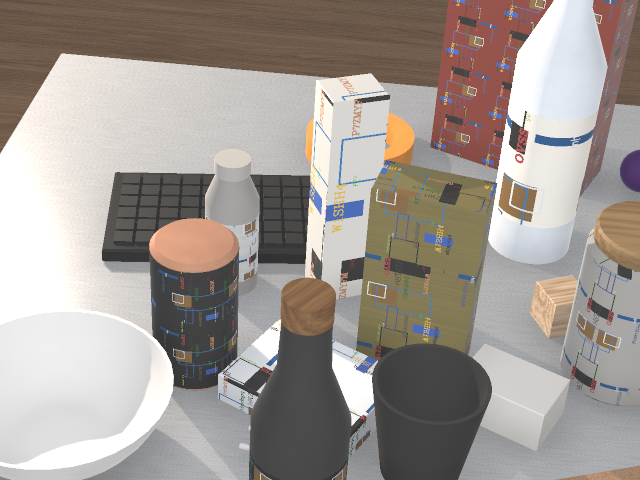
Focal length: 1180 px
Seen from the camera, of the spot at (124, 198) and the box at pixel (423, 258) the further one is the spot at (124, 198).
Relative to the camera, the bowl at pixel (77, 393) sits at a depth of 899 mm.
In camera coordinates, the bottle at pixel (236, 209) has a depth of 964 mm.
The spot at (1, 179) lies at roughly 1145 mm from the camera.
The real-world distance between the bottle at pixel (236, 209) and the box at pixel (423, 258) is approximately 171 mm.
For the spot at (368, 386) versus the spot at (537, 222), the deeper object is the spot at (537, 222).
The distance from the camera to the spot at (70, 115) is 1252 mm.
